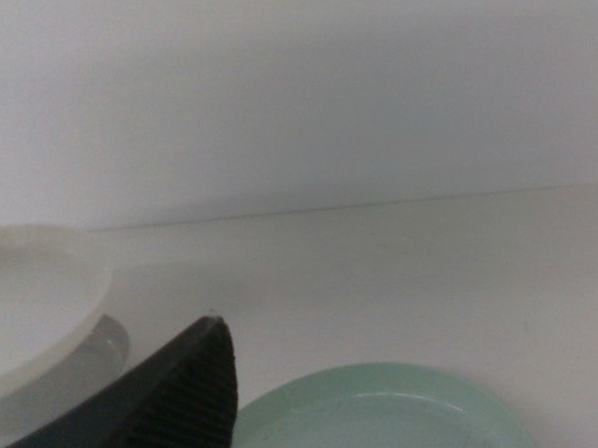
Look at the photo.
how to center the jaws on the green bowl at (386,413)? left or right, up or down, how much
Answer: It needs 0.9 centimetres to the left and 17.7 centimetres down.
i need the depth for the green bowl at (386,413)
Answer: The green bowl at (386,413) sits about 37.5 centimetres away.
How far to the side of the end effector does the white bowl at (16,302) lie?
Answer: About 26.5 centimetres to the left.
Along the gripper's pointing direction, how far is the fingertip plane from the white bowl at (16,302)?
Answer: 28.1 centimetres more.
